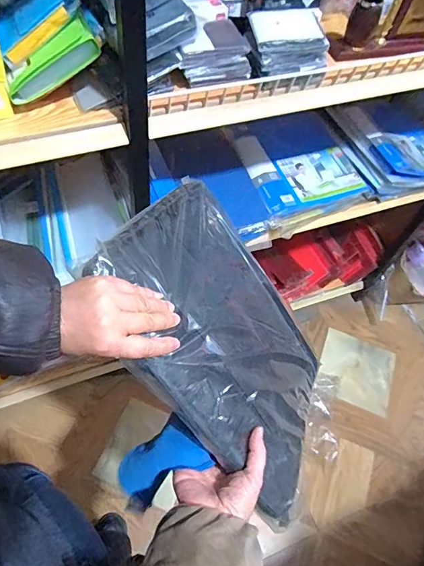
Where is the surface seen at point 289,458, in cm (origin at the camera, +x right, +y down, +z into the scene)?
(9.3, 21.4, 48.7)

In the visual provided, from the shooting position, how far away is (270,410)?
1.622 ft

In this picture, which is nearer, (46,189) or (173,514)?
(173,514)

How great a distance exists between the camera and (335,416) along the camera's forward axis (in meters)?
1.32

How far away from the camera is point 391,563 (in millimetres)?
1109

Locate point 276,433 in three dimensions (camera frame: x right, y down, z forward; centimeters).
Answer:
(7.8, 18.4, 48.9)

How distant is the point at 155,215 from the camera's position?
0.51 m

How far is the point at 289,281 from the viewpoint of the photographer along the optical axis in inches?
55.23

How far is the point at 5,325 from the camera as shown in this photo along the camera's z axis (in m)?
0.31

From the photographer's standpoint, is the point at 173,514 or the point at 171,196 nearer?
the point at 173,514

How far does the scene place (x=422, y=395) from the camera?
56.01 inches

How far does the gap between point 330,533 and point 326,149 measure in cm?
105.2

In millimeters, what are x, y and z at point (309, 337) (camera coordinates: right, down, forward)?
(354, 202, 1489)

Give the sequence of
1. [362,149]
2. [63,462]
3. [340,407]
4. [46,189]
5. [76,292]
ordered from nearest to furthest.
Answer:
[76,292], [46,189], [362,149], [63,462], [340,407]

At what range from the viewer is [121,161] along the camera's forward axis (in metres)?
0.90

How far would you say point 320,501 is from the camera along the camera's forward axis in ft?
3.82

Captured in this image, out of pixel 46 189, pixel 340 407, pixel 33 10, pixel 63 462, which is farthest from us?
pixel 340 407

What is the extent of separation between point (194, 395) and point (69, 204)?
2.064 feet

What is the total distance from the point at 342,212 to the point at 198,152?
1.227 ft

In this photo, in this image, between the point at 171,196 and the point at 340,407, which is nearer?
the point at 171,196

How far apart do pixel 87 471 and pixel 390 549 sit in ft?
2.93

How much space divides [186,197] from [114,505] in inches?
38.88

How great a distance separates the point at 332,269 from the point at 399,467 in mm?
677
